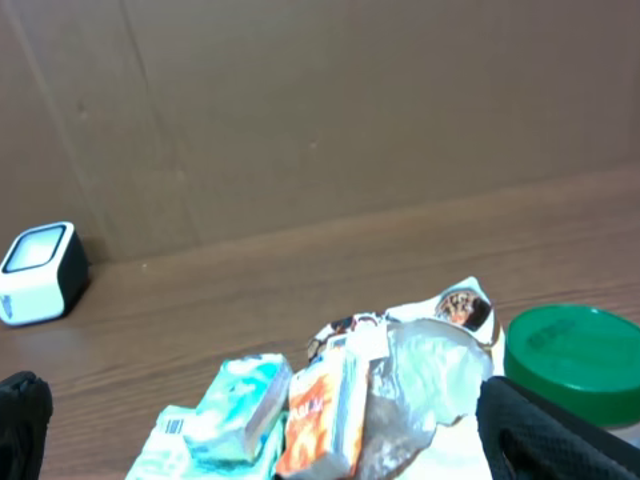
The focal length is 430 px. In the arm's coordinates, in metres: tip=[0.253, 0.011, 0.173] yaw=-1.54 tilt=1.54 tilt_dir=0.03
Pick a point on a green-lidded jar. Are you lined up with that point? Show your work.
Green-lidded jar: at (583, 358)
Where the gripper would land, going straight down: below the picture
Gap right in the picture ~ 0.120 m
Gap up in the picture ~ 0.075 m
Picture right, in the arm's axes = (cos(yaw), sin(yaw)) = (cos(-1.54), sin(-1.54)) = (0.031, -1.000)
Picture up, in the arm's axes = (-sin(yaw), cos(yaw)) = (1.000, 0.031)
Move = gap right * picture right + gap up * picture up = 0.120 * (0.031, -1.000) + 0.075 * (1.000, 0.031) = (0.079, -0.118) m
Target = tip + move = (0.253, 0.011) + (0.079, -0.118) = (0.332, -0.107) m
Distance to move = sqrt(0.079**2 + (-0.118)**2) = 0.142 m
Lined up (within 0.02 m)? 0.142 >= 0.02, so no
